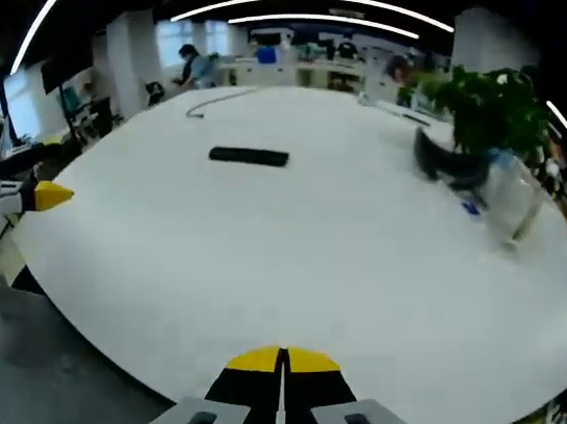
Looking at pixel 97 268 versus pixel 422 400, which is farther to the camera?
pixel 97 268

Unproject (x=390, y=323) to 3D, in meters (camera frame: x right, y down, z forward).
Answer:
(0.106, 0.106, 0.176)

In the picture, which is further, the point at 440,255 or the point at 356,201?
the point at 356,201

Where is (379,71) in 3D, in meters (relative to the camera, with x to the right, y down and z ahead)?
(1.321, -2.038, 2.424)

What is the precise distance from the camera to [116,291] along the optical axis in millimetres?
192

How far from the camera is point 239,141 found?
17.91 inches

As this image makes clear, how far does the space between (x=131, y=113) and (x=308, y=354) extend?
4495 mm

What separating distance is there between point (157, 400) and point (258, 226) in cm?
22.6

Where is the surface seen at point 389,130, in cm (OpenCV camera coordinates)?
(30.8, -24.9, 56.4)

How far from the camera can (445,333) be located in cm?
16.0

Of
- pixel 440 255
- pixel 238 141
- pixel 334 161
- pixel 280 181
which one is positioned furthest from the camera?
pixel 238 141

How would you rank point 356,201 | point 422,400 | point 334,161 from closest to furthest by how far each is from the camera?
point 422,400
point 356,201
point 334,161

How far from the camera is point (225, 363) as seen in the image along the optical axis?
0.492 feet

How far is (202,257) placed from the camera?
0.764ft

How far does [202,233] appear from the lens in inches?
10.23

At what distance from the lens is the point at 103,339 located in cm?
14.6

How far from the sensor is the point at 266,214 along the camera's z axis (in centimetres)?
28.4

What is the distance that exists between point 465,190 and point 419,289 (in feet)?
0.951

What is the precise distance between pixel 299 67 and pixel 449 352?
9.322 ft

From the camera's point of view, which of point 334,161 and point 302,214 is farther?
point 334,161

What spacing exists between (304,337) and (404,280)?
0.130 metres

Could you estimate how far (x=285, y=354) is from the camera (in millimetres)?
92

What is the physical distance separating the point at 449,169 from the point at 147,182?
607 mm
